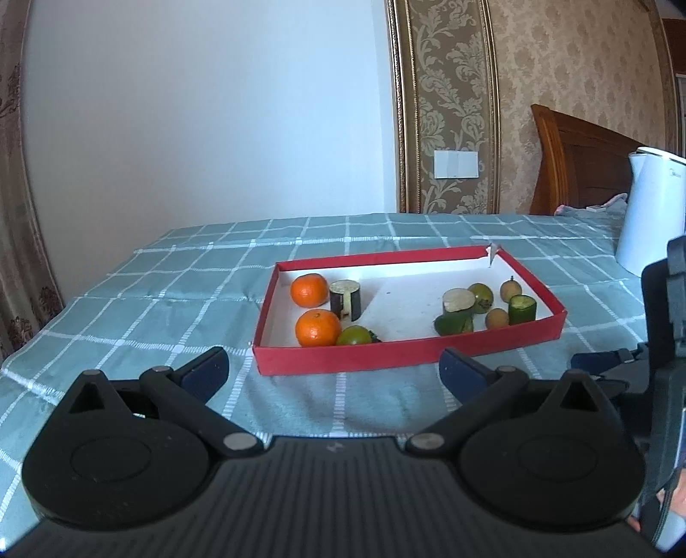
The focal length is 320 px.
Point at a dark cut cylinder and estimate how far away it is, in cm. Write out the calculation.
Pixel: (344, 293)
Edge pixels: (344, 279), (346, 315)
Size in pixels = √((346 − 344)² + (315 − 279)²) = 36 px
Actual size ≈ 3.9 cm
Distance from the camera = focal length × actual size ÷ size in pixels = 320 × 3.9 ÷ 36 = 34.7 cm
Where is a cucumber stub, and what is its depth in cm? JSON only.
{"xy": [522, 307], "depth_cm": 28.8}
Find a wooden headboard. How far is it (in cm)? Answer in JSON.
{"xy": [584, 163], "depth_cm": 99.2}
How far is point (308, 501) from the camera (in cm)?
4.4
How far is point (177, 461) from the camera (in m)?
0.049
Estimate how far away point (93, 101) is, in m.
0.669
